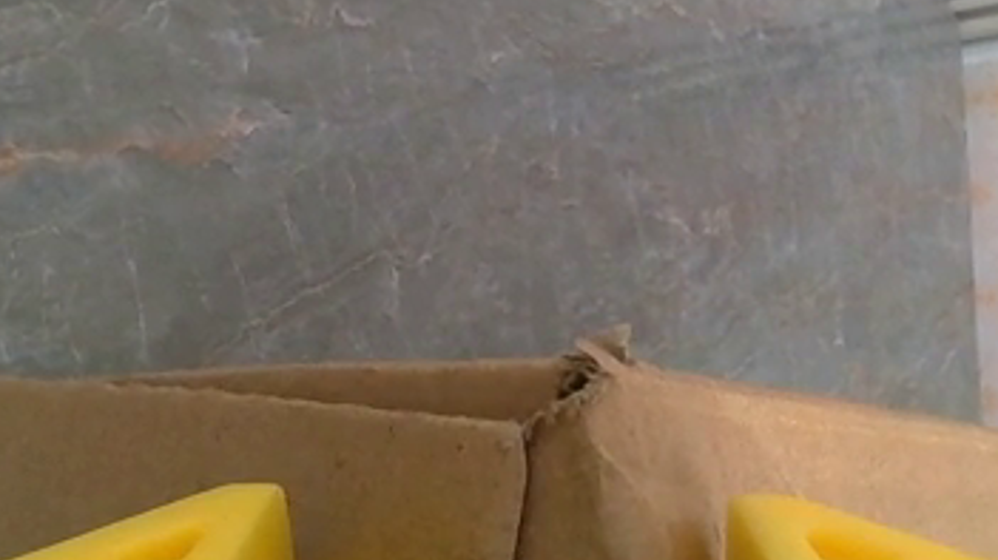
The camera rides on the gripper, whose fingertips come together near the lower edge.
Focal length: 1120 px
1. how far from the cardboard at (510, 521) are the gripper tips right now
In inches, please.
0.4 inches
